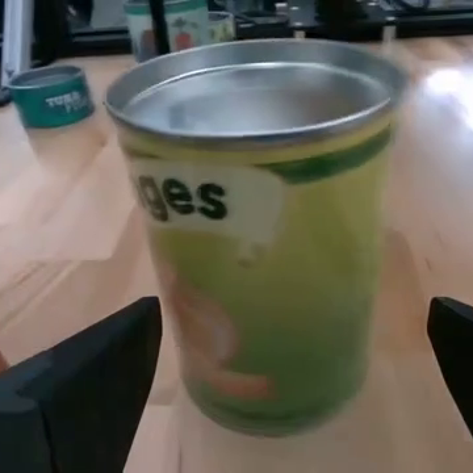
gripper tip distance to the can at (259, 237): 1.3 in
